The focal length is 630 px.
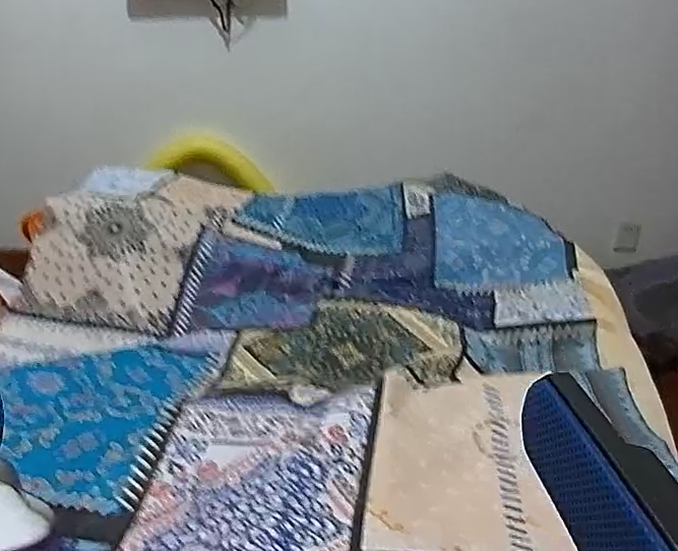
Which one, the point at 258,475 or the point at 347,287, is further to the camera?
the point at 347,287

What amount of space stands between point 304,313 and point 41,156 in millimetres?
1286

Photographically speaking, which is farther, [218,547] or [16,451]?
[16,451]

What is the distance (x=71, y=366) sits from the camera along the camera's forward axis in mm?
560

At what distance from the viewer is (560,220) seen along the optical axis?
5.775 feet

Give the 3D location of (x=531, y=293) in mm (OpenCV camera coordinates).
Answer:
(256, 27, 812)

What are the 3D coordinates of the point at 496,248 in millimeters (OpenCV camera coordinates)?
(226, -35, 882)

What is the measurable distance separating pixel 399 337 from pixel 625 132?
4.350ft

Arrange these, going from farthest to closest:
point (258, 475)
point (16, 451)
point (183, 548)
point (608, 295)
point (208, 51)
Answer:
point (208, 51) > point (608, 295) > point (16, 451) > point (258, 475) > point (183, 548)

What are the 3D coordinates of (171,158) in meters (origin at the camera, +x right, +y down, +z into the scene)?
(-0.449, -0.314, 1.626)

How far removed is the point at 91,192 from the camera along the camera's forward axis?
0.86 metres

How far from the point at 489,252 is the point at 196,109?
39.90 inches

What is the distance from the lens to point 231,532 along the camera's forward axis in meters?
0.35

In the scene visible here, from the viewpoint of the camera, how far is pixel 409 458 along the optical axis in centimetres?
43.3

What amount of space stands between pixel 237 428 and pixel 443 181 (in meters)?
0.66

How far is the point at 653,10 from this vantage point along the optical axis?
1.50 metres

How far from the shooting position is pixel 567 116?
162.7cm

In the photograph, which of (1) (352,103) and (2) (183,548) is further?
(1) (352,103)

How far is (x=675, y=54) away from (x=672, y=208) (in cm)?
47.2

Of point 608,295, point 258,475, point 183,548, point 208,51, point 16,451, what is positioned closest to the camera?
point 183,548

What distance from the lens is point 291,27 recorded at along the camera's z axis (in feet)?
4.95

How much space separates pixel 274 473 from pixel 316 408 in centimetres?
12.2

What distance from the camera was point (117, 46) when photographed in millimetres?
1506
